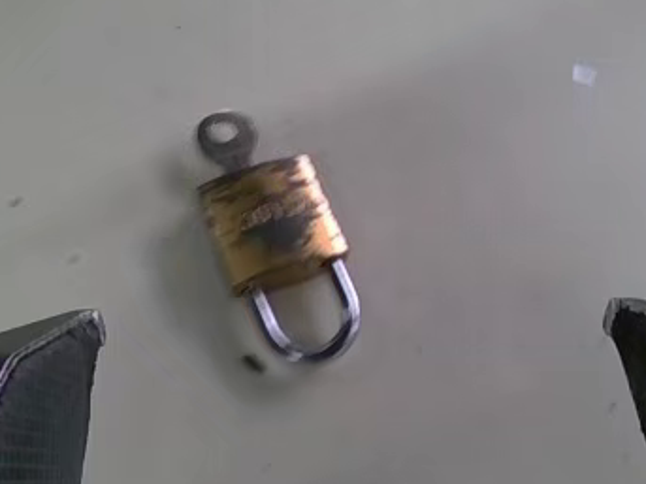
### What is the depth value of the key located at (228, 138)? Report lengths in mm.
152 millimeters

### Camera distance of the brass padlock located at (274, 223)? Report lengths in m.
0.138 meters

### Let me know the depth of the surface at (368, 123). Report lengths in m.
0.158 meters

